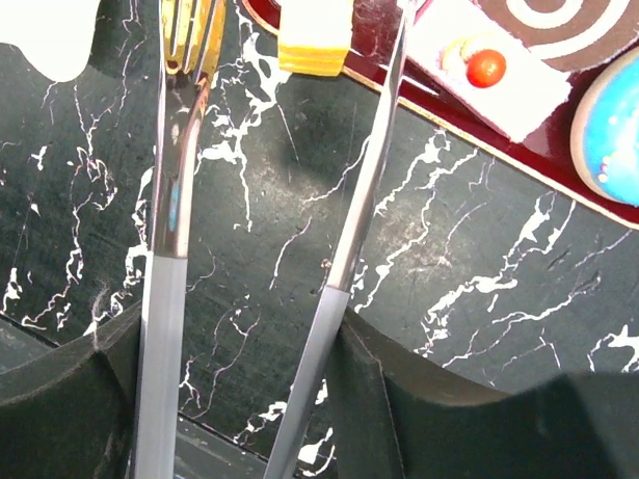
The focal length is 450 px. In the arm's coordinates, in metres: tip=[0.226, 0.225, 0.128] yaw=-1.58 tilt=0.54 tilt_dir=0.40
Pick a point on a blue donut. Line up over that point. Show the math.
Blue donut: at (636, 132)
Spot straight below the gripper: (293, 210)
Error right in the picture ~ 0.142 m
Error up in the picture ~ 0.050 m
Picture right, in the arm's axes = (cos(yaw), sin(yaw)) = (cos(-1.58), sin(-1.58)) = (-0.009, -1.000)
Picture up, in the arm's axes = (-sin(yaw), cos(yaw)) = (1.000, -0.009)
Move = error right * picture right + error up * picture up = 0.142 * (-0.009, -1.000) + 0.050 * (1.000, -0.009) = (0.049, -0.142) m
Target = tip + move = (0.226, 0.225) + (0.049, -0.142) = (0.275, 0.083) m
Distance to move = sqrt(0.049**2 + (-0.142)**2) = 0.150 m
Lined up before moving (within 0.02 m)? 0.150 >= 0.02, so no
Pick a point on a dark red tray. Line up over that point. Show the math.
Dark red tray: at (538, 156)
Spot straight below the gripper: (293, 210)
Error right in the picture ~ 0.119 m
Error up in the picture ~ 0.036 m
Picture right, in the arm's axes = (cos(yaw), sin(yaw)) = (cos(-1.58), sin(-1.58)) = (-0.009, -1.000)
Picture up, in the arm's axes = (-sin(yaw), cos(yaw)) = (1.000, -0.009)
Move = error right * picture right + error up * picture up = 0.119 * (-0.009, -1.000) + 0.036 * (1.000, -0.009) = (0.035, -0.119) m
Target = tip + move = (0.226, 0.225) + (0.035, -0.119) = (0.261, 0.106) m
Distance to move = sqrt(0.035**2 + (-0.119)**2) = 0.124 m
Lined up before moving (within 0.02 m)? 0.124 >= 0.02, so no
